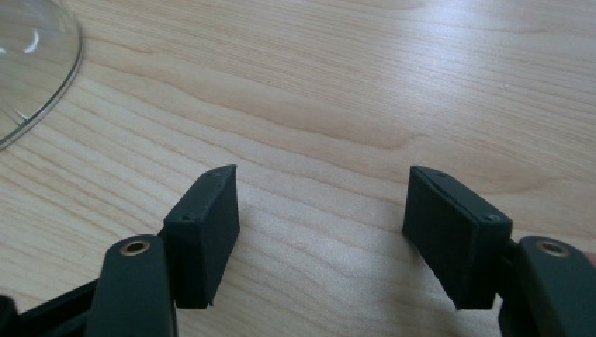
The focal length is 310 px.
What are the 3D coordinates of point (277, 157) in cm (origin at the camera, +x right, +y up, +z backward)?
(-0.7, 0.5, -12.1)

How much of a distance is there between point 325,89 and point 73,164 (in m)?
0.110

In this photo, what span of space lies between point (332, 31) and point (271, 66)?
0.042 m

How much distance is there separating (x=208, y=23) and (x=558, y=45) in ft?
0.610

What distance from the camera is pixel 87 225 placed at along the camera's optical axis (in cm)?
10.7

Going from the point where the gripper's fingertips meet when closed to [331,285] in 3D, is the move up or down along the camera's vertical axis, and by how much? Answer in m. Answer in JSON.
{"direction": "down", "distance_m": 0.029}

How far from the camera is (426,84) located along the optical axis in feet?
0.469

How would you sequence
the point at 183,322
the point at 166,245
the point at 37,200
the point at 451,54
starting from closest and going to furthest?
the point at 166,245, the point at 183,322, the point at 37,200, the point at 451,54

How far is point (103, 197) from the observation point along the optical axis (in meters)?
0.112

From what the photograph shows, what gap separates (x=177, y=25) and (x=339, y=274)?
153 mm

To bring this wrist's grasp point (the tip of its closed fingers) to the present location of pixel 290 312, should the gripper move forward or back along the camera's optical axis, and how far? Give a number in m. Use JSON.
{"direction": "back", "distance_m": 0.019}

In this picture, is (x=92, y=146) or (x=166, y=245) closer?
(x=166, y=245)

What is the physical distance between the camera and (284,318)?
0.092 m

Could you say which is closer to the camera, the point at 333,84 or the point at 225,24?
the point at 333,84

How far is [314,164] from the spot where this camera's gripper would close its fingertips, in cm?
1.3

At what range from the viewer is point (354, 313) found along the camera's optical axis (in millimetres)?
93

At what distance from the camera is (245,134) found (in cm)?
12.7

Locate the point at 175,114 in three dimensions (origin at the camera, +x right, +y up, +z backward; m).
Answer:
(-0.053, 0.024, -0.133)

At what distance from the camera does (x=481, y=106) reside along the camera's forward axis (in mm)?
136

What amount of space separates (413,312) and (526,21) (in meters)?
0.174

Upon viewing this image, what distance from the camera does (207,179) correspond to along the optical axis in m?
0.084

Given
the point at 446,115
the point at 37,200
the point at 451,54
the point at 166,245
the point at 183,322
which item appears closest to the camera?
the point at 166,245

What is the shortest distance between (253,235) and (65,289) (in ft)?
0.201

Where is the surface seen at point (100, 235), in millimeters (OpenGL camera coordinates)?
(-68, -23, -105)

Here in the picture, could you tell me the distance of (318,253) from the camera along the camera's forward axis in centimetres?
10.2

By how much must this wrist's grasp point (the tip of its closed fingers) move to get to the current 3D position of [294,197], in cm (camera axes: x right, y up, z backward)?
(-1.0, -0.2, -0.1)

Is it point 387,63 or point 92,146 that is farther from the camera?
point 387,63
